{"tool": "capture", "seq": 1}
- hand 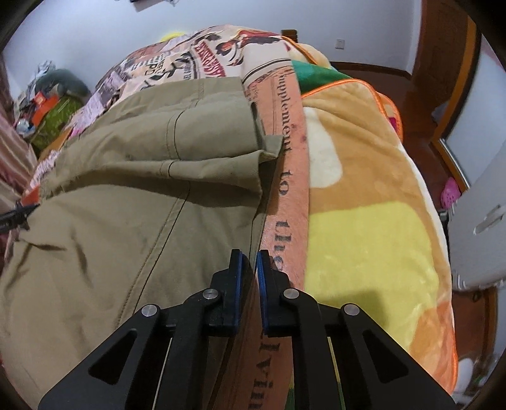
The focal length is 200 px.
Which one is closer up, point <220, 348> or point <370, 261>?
point <220, 348>
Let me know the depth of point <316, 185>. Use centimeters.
15.9
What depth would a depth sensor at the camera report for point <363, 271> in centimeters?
12.0
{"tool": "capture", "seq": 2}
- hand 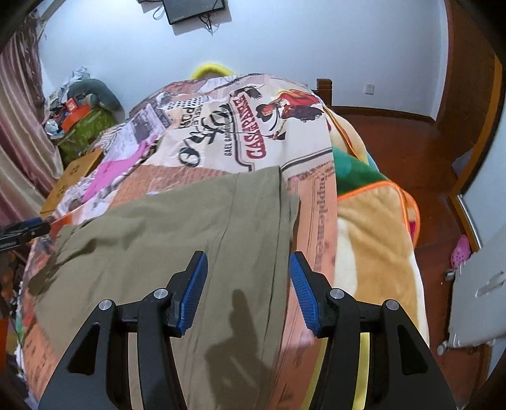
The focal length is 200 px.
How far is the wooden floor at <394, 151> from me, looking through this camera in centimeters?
104.3
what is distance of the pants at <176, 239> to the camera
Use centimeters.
21.8
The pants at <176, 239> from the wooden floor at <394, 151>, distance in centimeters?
146.4
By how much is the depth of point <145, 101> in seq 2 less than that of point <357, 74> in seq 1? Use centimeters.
54.6
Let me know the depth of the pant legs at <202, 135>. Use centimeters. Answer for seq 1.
12.9
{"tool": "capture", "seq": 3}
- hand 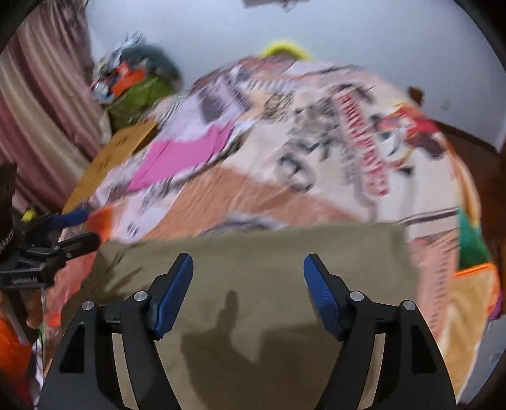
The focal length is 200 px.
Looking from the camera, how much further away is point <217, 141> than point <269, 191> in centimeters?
10.5
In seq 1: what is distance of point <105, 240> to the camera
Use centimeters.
11.4
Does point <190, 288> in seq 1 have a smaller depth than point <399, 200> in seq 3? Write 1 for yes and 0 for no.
1
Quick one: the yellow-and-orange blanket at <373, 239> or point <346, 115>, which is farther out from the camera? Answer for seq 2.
point <346, 115>
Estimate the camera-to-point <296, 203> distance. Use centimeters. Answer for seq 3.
23.6
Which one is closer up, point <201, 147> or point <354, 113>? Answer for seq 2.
point <201, 147>
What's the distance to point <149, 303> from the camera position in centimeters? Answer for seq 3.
6.7
